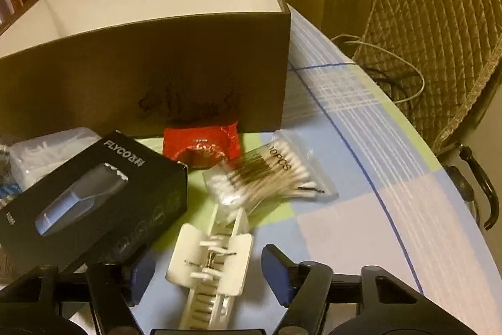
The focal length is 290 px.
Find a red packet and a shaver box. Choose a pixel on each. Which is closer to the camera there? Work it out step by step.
Red packet: pixel (198, 148), depth ≈ 22.3 cm
Shaver box: pixel (104, 205), depth ≈ 17.0 cm
Compare the depths: 17.0 < 22.3
Answer: shaver box
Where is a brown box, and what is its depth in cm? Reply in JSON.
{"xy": [140, 48], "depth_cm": 19.0}
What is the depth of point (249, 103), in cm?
23.3
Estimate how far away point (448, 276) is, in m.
0.157
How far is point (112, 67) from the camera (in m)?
0.204
